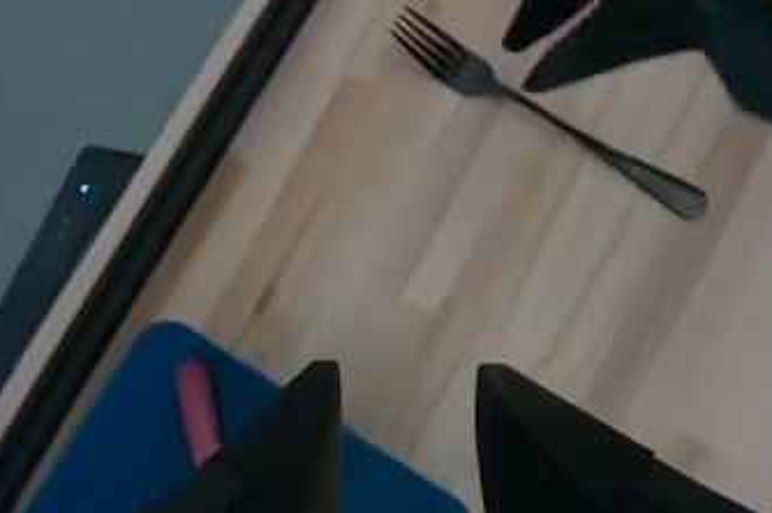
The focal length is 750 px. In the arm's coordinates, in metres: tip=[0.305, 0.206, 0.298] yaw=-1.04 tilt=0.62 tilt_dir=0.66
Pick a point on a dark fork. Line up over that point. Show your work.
Dark fork: at (433, 47)
Spot straight below the gripper: (432, 457)
Gap right in the picture ≈ 0.007 m
Gap up in the picture ≈ 0.238 m
Picture right, in the arm's axes = (cos(yaw), sin(yaw)) = (cos(-1.04), sin(-1.04)) = (0.506, -0.862)
Picture up, in the arm's axes = (-sin(yaw), cos(yaw)) = (0.862, 0.506)
Move = gap right × picture right + gap up × picture up = 0.007 × (0.506, -0.862) + 0.238 × (0.862, 0.506) = (0.209, 0.114) m
Goal = tip + move = (0.305, 0.206) + (0.209, 0.114) = (0.514, 0.320) m
Distance to move = √(0.209² + 0.114²) = 0.238 m
Already lined up (within 0.02 m)? 0.238 ≥ 0.02, so no
